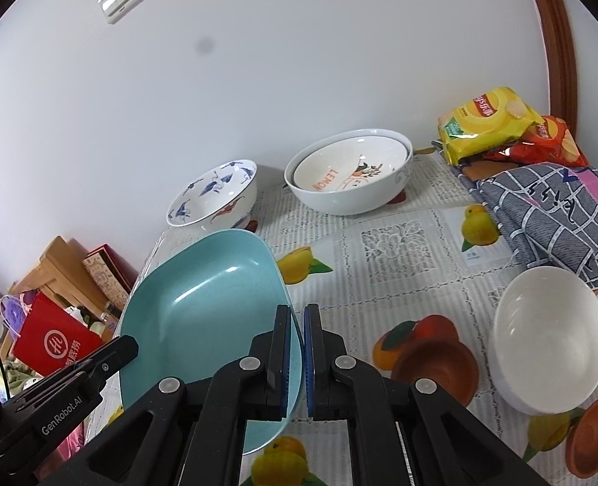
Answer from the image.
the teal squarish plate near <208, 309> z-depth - 0.173 m.
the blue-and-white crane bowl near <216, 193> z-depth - 0.494 m.
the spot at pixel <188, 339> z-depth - 0.166 m.
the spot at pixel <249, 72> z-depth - 0.369 m.
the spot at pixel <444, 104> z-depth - 0.377 m.
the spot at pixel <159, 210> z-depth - 0.567 m.
